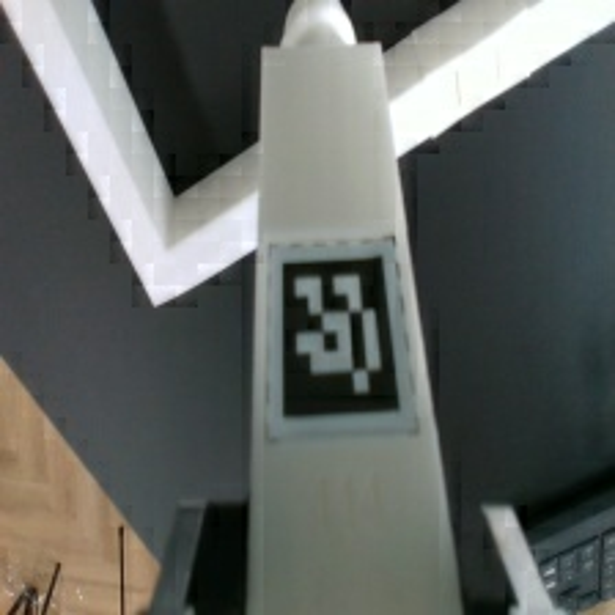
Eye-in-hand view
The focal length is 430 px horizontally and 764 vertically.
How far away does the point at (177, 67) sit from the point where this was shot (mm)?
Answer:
241 millimetres
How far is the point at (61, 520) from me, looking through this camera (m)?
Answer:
1.833 metres
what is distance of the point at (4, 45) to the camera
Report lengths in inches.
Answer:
9.1 inches
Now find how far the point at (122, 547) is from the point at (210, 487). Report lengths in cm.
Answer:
176.2 centimetres
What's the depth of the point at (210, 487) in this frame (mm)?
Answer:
389 millimetres
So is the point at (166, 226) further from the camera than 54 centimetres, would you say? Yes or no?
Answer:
no
